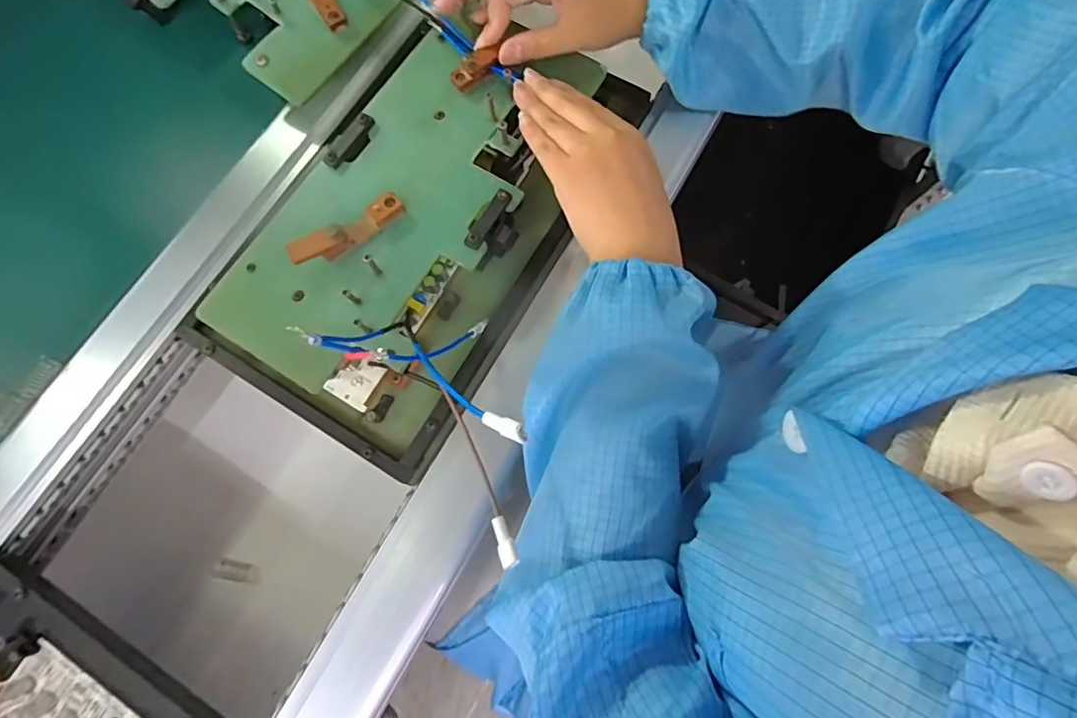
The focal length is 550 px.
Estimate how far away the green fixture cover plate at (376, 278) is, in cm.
36.9
